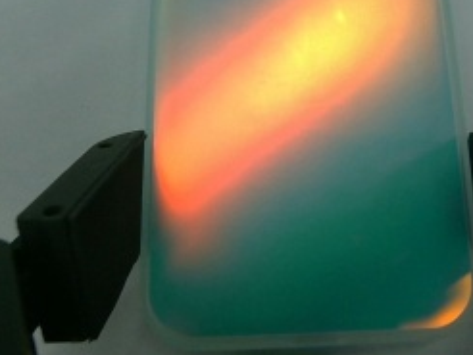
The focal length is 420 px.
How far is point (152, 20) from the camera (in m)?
0.117
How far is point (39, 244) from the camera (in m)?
0.062
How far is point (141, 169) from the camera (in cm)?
8.8
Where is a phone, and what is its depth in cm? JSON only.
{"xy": [308, 240], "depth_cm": 8.7}
